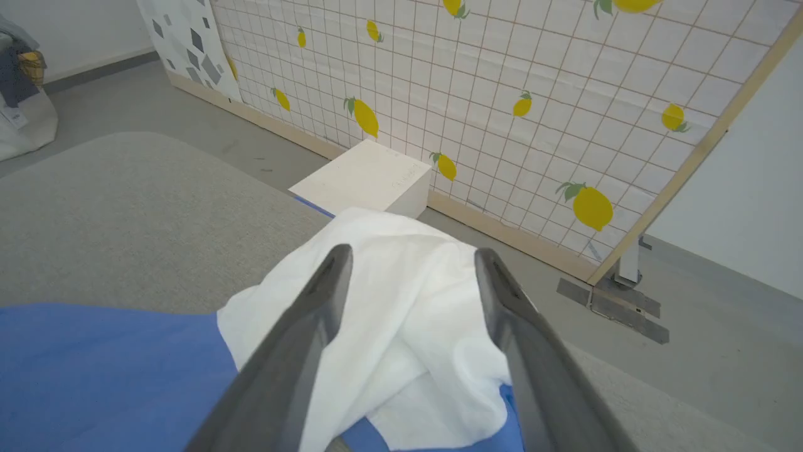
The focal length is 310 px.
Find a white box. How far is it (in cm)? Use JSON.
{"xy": [366, 178], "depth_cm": 75.7}
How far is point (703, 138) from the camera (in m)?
0.470
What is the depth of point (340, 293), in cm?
9.2
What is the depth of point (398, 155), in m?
0.835
